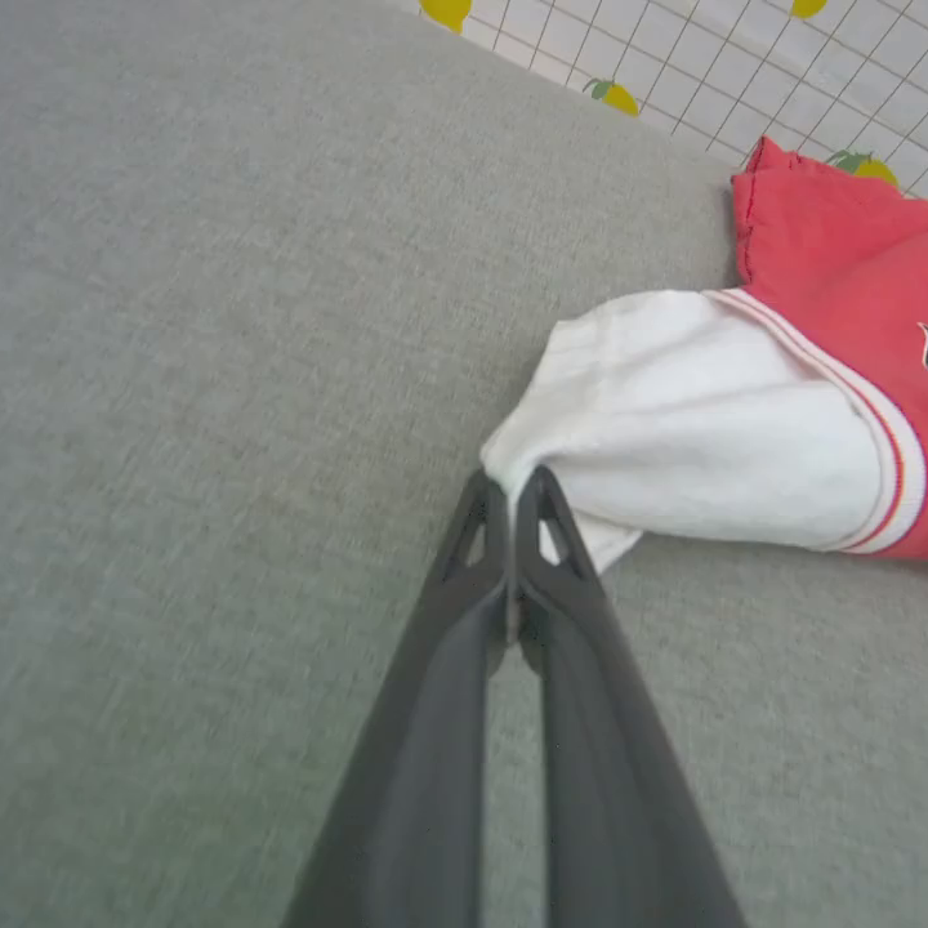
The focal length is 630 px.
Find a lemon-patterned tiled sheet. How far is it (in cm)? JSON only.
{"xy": [892, 85], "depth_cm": 68.6}
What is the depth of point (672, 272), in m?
0.230
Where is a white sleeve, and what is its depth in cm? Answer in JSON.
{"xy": [703, 442], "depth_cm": 13.9}
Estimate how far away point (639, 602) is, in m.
0.149
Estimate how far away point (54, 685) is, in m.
0.109
